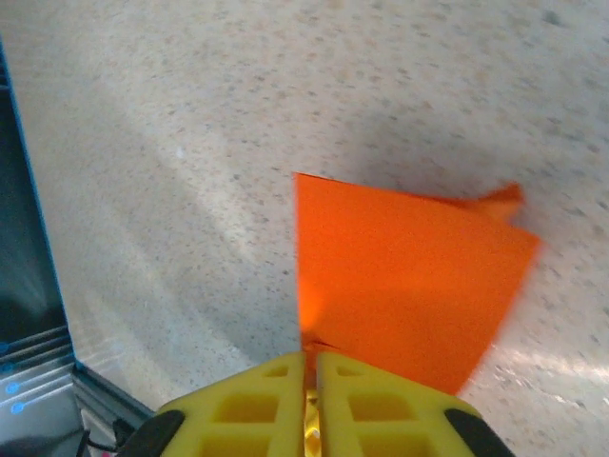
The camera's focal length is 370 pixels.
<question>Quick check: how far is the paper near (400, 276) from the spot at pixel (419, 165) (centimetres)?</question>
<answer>Straight line: 5.2 cm.</answer>
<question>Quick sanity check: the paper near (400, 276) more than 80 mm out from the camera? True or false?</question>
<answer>true</answer>
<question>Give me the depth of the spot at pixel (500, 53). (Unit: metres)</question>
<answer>Roughly 0.140 m from the viewpoint.</answer>
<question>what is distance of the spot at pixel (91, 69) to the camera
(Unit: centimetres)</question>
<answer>38.2 cm.</answer>
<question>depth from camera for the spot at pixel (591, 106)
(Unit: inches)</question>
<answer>It's about 4.9 in away.</answer>
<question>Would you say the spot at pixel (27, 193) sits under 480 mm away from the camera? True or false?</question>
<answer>false</answer>
